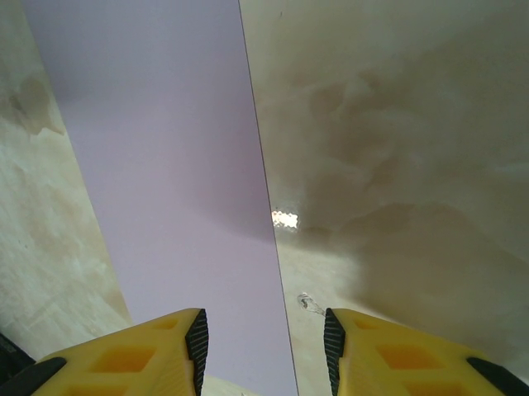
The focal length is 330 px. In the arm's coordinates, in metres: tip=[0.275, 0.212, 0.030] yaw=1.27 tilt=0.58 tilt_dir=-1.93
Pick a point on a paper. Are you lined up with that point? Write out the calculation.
Paper: at (165, 165)
Spot straight below the gripper: (300, 285)
Offset right in the image: about -0.057 m
Offset up in the image: about 0.033 m
Image right, in the arm's axes = (cos(yaw), sin(yaw)) = (cos(1.27), sin(1.27)) = (0.296, 0.955)
Image up, in the arm's axes = (-sin(yaw), cos(yaw)) = (-0.955, 0.296)
Move = offset right * image right + offset up * image up = -0.057 * (0.296, 0.955) + 0.033 * (-0.955, 0.296) = (-0.048, -0.045) m
Target = tip + move = (0.275, 0.212) + (-0.048, -0.045) = (0.227, 0.167) m
Distance to move = sqrt((-0.048)^2 + (-0.045)^2) = 0.066 m
Lined up (within 0.02 m)? 0.066 >= 0.02, so no
